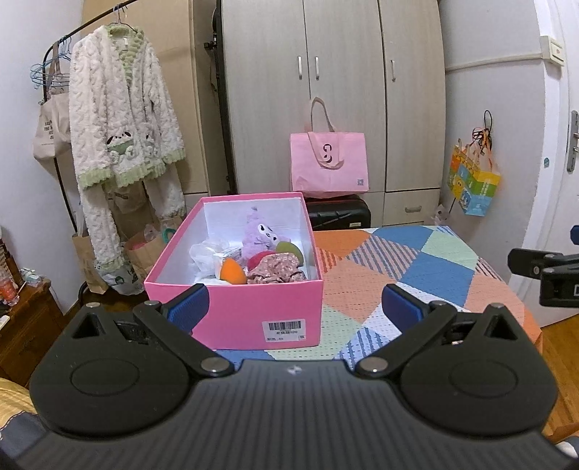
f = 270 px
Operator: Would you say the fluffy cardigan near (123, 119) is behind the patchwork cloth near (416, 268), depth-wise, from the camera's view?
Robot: yes
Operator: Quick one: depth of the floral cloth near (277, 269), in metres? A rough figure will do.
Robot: 0.38 metres
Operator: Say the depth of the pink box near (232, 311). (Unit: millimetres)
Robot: 277 millimetres
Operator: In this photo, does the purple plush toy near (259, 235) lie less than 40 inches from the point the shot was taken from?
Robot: yes
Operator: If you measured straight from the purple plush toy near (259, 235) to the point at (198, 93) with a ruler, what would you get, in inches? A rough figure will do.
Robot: 38 inches
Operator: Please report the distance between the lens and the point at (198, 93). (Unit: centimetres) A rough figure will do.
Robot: 111 centimetres
